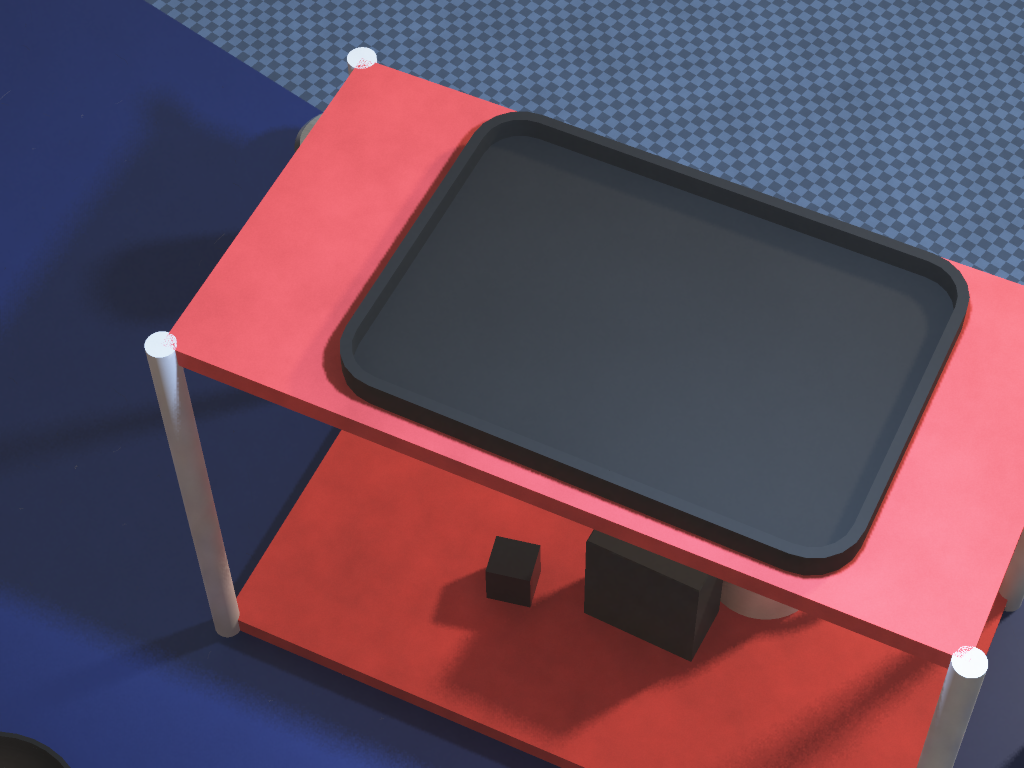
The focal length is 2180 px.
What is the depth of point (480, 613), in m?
1.398
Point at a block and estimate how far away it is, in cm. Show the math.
Pixel: (513, 571)
Edge pixels: (506, 601), (519, 541)
Size in the image = √((519 − 506)² + (601 − 541)²) = 61 px
Real size ≈ 4.0 cm
Distance from the camera = focal length × real size ÷ size in the image = 2180 × 4.0 ÷ 61 = 143.0 cm
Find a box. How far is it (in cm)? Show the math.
Pixel: (649, 595)
Edge pixels: (585, 572), (711, 622)
Size in the image = √((711 − 585)² + (622 − 572)²) = 136 px
Real size ≈ 8.6 cm
Distance from the camera = focal length × real size ÷ size in the image = 2180 × 8.6 ÷ 136 = 137.9 cm
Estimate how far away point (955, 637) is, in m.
1.053
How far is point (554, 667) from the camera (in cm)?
137.5
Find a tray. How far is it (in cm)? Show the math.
Pixel: (660, 339)
Edge pixels: (409, 231), (913, 433)
Size in the image = √((913 − 409)² + (433 − 231)²) = 543 px
Real size ≈ 29.1 cm
Distance from the camera = focal length × real size ÷ size in the image = 2180 × 29.1 ÷ 543 = 116.8 cm
